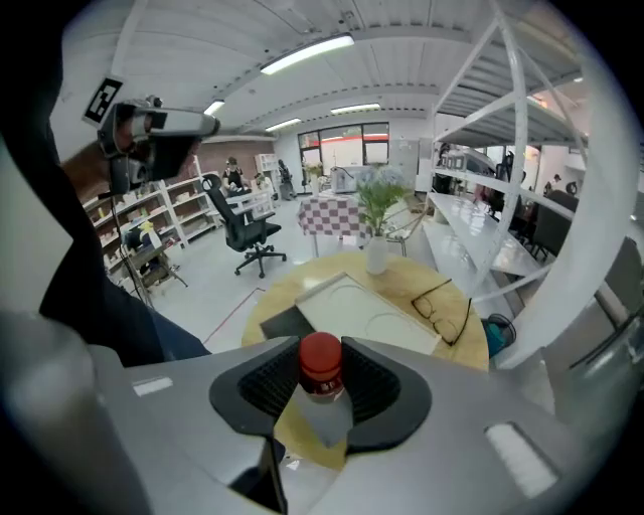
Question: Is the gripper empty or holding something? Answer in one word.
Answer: Holding

Question: depth from camera for pixel (266, 288)
Give it in m. Leave out the unit.
Answer: 1.53

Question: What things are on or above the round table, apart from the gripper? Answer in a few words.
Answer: Plant in a vase, glasses, white tray, red-capped bottle

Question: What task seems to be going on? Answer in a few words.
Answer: Gripping a red-capped bottle over a table

Question: Find the distance between the small bottle located at (321, 364) and the camera. Give it in m. Leave out the unit.
Answer: 0.09

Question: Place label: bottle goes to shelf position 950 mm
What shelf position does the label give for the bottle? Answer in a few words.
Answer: 950 mm

